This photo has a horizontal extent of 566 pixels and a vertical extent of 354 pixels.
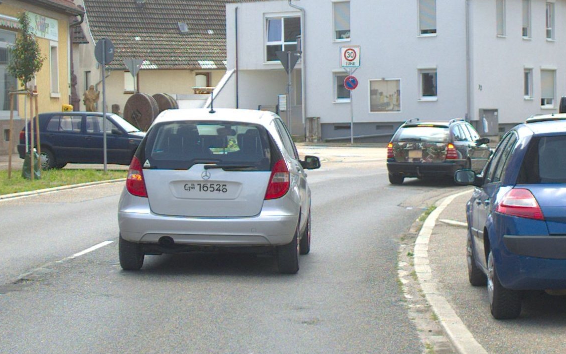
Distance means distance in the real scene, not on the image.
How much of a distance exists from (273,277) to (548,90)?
2342 inches

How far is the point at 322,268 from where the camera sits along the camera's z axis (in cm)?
1716

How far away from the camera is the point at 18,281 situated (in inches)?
611

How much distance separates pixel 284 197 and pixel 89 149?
2529 centimetres

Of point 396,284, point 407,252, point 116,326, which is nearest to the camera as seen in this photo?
point 116,326

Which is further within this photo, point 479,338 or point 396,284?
point 396,284

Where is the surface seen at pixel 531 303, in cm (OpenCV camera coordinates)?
(178, 90, 1232)

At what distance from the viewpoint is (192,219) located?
1582cm

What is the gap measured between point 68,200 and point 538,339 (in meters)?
18.0

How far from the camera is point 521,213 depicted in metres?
12.0

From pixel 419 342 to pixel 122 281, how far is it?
4.61 metres

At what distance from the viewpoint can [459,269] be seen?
56.3 ft

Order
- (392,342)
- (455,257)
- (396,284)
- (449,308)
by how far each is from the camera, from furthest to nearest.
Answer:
(455,257), (396,284), (449,308), (392,342)

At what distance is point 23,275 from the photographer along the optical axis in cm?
1604

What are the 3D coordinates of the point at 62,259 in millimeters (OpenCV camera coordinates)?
(-2304, 854, 17769)

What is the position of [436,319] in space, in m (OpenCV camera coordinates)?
(1.17, 1.08, 13.09)

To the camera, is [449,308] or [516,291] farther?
[449,308]

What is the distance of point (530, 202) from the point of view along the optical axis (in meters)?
12.3

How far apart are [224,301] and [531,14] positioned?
6019 cm

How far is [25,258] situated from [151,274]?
2.01 meters

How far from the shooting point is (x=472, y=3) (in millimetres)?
69575

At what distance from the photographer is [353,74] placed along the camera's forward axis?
242 ft

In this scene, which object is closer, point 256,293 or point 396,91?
point 256,293
